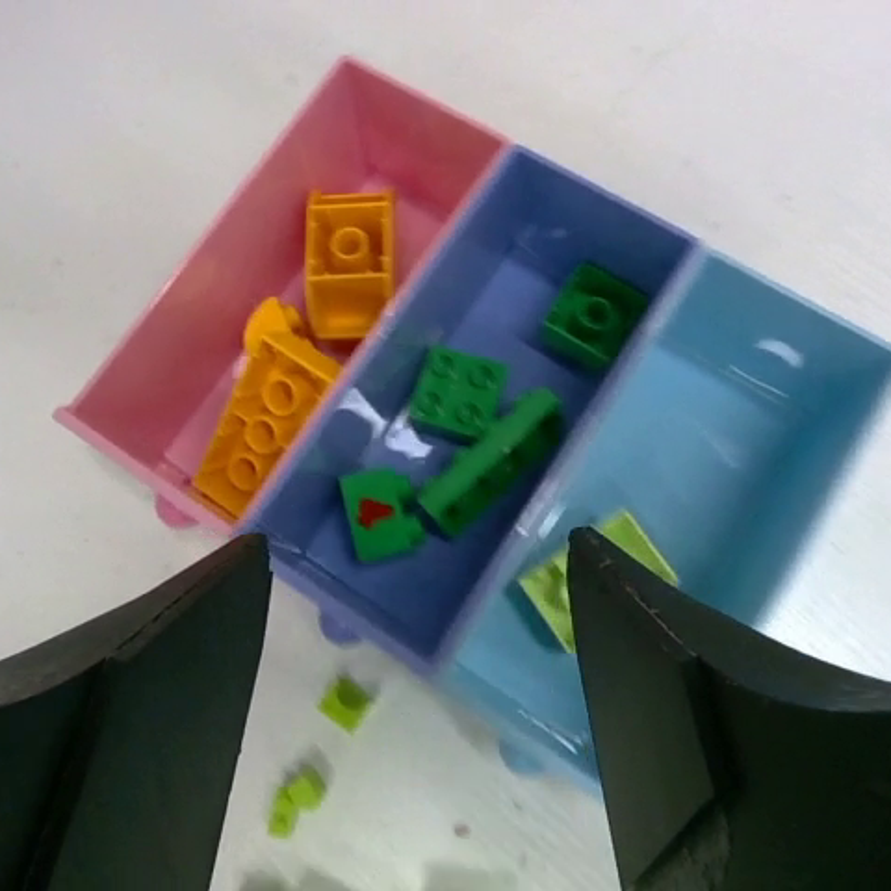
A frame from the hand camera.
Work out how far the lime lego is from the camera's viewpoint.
271 mm
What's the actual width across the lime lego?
17 mm
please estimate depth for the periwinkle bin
315 mm
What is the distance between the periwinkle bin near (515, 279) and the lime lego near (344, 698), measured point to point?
184 mm
